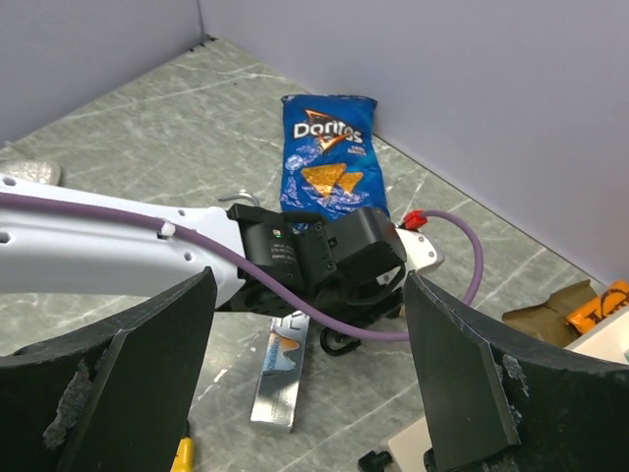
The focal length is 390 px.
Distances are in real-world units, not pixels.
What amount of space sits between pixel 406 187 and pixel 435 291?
1.944ft

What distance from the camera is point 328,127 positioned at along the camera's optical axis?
66.2 cm

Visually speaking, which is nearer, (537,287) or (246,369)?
(246,369)

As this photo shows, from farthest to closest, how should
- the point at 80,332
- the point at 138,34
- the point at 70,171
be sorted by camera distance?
the point at 138,34 → the point at 70,171 → the point at 80,332

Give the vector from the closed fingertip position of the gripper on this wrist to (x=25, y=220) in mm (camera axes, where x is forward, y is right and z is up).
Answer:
(42, -143, 25)

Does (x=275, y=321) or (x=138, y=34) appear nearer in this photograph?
(x=275, y=321)

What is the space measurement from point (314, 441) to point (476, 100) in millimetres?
528

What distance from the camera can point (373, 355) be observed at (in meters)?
0.525

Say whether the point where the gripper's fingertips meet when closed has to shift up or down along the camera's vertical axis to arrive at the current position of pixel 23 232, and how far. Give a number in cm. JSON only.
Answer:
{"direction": "up", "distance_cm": 1.9}

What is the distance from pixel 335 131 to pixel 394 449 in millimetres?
479

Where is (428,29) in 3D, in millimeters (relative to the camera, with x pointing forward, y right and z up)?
(560, 155, 298)

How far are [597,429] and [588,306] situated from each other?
1.947 ft

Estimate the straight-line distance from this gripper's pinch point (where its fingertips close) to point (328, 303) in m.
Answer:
0.220

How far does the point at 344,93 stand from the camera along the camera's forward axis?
2.422ft

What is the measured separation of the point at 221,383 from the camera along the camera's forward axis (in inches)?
18.81

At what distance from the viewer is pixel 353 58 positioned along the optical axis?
0.673 metres

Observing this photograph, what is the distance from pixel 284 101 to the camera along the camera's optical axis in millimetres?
716

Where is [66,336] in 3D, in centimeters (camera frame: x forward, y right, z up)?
(8.6, -5.7, -2.3)

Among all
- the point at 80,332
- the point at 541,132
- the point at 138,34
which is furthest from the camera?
the point at 138,34

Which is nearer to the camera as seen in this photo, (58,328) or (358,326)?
(358,326)

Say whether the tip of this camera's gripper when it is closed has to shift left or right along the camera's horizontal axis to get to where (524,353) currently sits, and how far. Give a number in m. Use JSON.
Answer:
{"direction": "right", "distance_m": 0.043}

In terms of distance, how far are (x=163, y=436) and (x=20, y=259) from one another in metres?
0.144

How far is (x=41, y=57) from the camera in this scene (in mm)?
608

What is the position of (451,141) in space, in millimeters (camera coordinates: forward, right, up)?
(660, 223, 159)

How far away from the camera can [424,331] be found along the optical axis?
11.8cm

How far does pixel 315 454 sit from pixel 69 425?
45.0 cm

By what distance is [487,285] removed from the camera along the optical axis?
2.001 ft
